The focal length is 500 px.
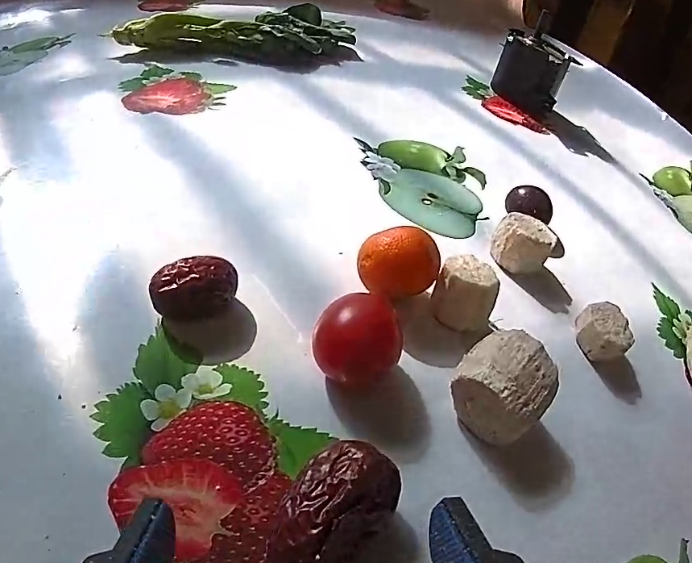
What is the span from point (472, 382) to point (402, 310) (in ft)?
0.171

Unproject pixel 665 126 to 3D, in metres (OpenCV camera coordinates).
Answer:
(0.316, -0.169, 0.403)

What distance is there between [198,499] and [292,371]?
55 mm

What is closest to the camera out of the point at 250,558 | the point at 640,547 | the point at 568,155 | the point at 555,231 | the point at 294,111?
the point at 250,558

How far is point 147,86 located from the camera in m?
0.300

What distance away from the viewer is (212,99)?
0.967ft

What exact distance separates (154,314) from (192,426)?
0.158ft

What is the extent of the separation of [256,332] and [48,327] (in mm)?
79

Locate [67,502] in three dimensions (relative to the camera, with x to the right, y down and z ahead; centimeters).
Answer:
(-8.2, 6.3, 11.9)

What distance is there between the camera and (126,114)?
269 millimetres

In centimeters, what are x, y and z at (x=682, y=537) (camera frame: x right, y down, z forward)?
(14.3, 9.5, 14.9)

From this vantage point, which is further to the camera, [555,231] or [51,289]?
[555,231]

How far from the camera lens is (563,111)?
1.383ft

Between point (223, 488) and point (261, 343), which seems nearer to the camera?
point (223, 488)

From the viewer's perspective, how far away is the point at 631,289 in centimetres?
24.8

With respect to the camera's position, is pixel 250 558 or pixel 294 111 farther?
pixel 294 111

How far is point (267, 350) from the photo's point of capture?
171 mm

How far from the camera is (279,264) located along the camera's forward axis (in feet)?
0.658

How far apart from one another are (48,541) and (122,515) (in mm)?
25

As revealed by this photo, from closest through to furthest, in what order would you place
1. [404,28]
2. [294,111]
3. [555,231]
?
[555,231] → [294,111] → [404,28]

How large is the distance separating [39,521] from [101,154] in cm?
19.1

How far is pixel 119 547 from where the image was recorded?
0.082m

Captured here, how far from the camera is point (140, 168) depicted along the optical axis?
232mm
